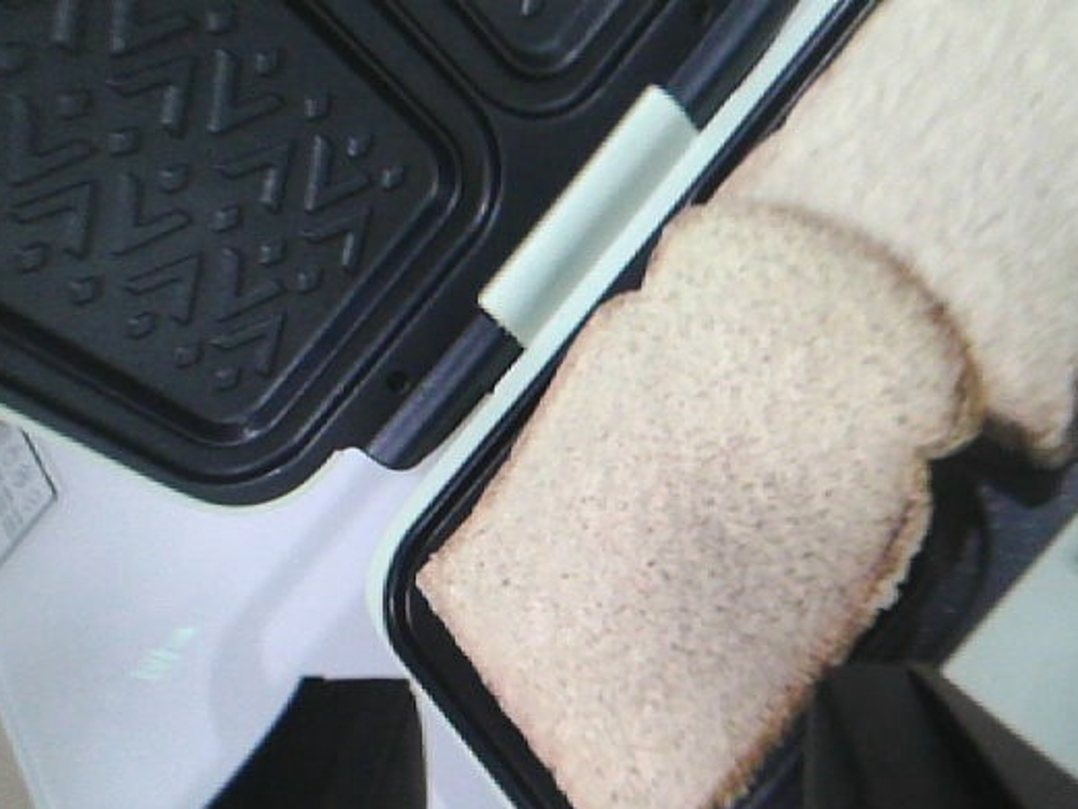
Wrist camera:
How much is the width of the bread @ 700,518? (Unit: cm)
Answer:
13.8 centimetres
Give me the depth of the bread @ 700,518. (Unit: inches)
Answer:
9.1 inches
